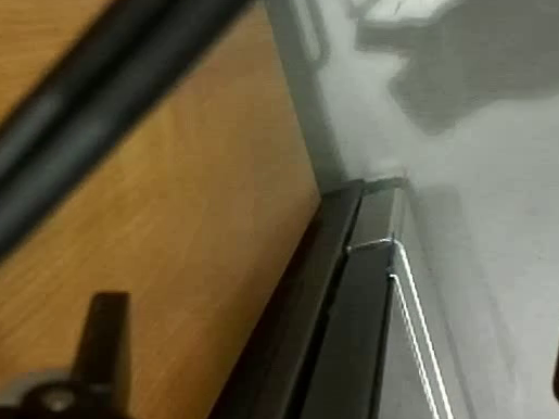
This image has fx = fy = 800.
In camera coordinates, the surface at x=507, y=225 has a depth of 949 mm.
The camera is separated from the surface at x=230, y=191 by 545 mm.
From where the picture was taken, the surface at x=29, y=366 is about 266 mm away.
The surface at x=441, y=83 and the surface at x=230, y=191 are 455 mm apart.
